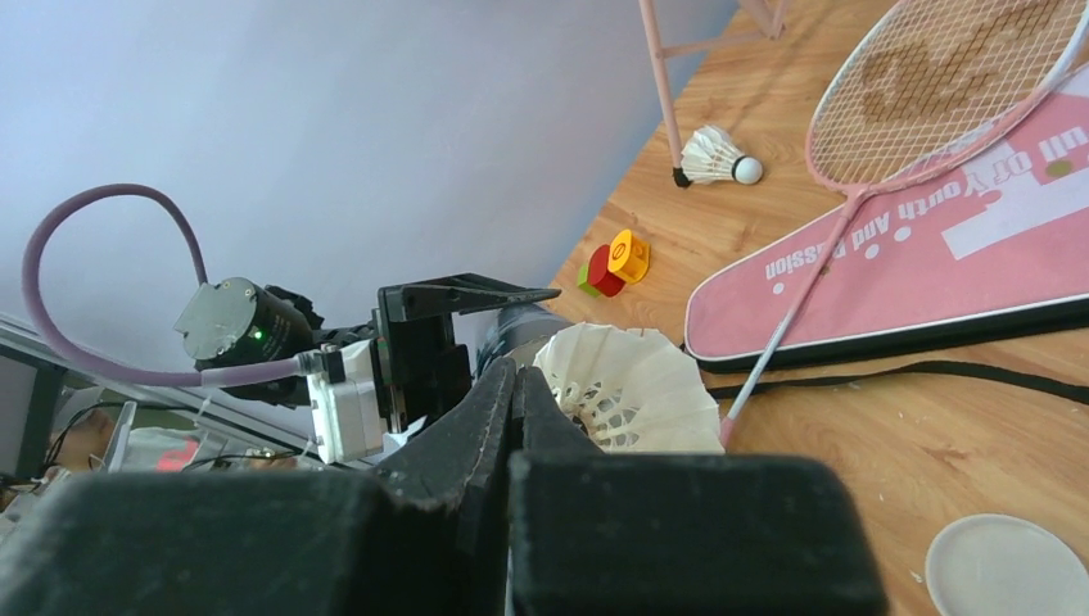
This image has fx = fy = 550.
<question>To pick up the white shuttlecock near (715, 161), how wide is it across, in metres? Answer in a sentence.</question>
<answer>The white shuttlecock near (715, 161) has a width of 0.067 m.</answer>
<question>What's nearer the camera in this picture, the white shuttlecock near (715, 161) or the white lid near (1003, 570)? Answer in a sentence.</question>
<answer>Comparing how far the white shuttlecock near (715, 161) and the white lid near (1003, 570) are from the camera, the nearer is the white lid.</answer>
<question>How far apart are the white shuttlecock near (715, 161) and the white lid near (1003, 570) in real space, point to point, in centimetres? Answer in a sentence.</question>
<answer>Measured in 3D, the distance from the white shuttlecock near (715, 161) to the white lid near (1003, 570) is 43.0 cm.</answer>
